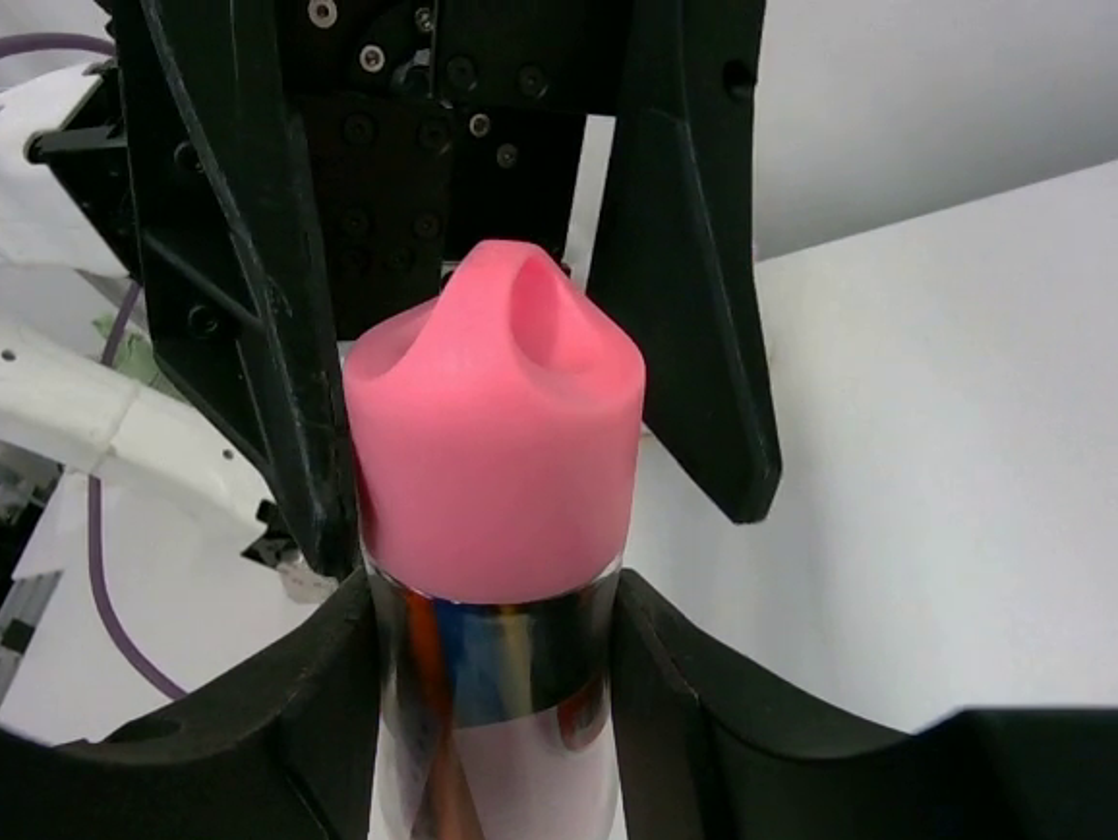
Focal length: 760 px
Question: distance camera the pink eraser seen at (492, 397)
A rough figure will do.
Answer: 88 millimetres.

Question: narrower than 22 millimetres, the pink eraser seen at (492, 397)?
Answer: No.

